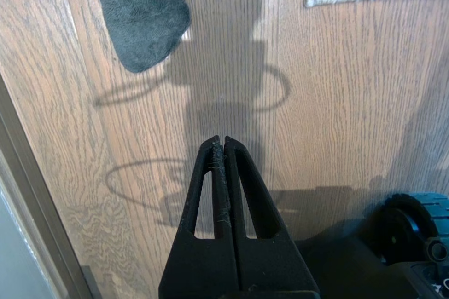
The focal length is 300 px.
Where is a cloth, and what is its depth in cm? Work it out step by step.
Position in the image: (144, 27)
Opposite edges: (108, 35), (189, 13)
Span in the image = sqrt((189 - 108)^2 + (35 - 13)^2) = 84 px
Actual span: about 10.0 cm
Distance = focal length * actual span / span in the image = 300 * 10.0 / 84 = 35.7 cm
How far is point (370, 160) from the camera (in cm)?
46.7
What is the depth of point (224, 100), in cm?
42.0
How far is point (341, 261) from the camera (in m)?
0.442
